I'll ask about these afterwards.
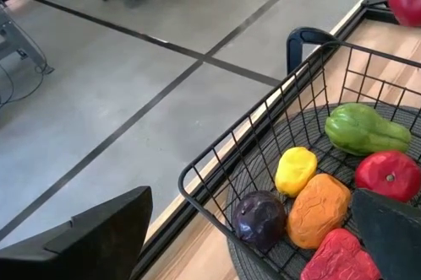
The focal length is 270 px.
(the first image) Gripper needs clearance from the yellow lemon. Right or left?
left
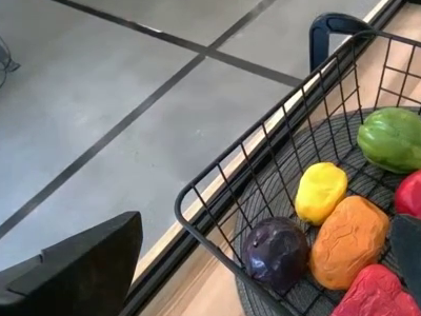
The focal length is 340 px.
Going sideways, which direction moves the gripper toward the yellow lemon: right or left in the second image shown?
right
